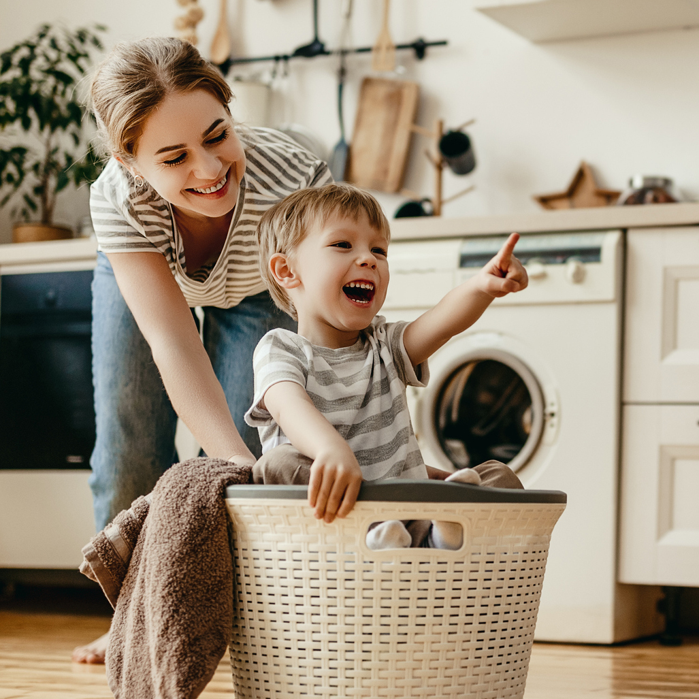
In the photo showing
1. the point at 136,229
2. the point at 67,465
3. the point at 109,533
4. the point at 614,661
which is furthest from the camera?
the point at 67,465

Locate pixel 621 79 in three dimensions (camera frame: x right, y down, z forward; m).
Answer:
(0.63, -0.63, 2.68)

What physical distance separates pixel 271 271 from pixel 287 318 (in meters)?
0.32

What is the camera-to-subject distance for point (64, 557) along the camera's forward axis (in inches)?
96.7

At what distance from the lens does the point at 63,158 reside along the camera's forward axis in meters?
3.17

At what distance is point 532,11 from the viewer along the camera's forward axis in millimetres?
2521

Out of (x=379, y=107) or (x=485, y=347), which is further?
(x=379, y=107)

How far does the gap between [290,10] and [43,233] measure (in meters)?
0.88

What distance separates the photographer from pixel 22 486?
8.20 feet

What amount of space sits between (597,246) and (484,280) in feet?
3.30

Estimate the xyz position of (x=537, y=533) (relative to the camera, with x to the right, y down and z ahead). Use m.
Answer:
(0.18, 0.18, 1.10)

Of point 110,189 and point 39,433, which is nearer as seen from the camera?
point 110,189

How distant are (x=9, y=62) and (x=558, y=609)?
1921 mm

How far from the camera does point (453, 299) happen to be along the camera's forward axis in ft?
3.96

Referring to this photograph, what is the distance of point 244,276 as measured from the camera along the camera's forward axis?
150cm

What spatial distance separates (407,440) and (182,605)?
299 mm

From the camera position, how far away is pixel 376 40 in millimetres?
2883

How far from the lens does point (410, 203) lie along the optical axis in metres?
2.58

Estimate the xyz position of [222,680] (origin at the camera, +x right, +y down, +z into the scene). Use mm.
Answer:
(-181, 472, 1602)

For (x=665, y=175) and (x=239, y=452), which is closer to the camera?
(x=239, y=452)

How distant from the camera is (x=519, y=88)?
2761 mm

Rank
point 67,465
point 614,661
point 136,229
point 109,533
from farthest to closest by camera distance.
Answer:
point 67,465
point 614,661
point 136,229
point 109,533

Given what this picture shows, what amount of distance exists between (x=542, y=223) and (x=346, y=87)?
3.13ft
